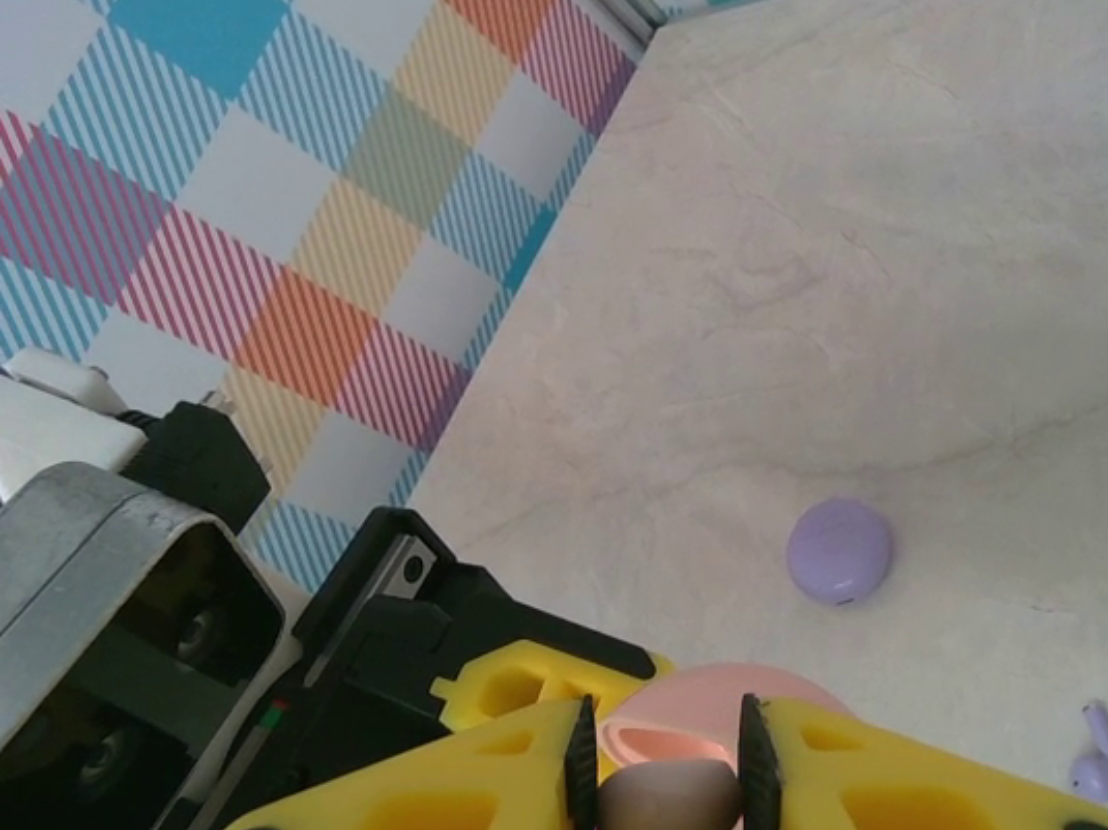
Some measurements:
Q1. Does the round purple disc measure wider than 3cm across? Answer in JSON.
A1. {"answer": true}

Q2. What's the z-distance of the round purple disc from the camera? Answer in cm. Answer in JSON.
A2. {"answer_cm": 36.6}

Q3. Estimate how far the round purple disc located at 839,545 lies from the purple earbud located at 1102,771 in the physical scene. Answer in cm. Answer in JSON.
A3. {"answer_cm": 13.2}

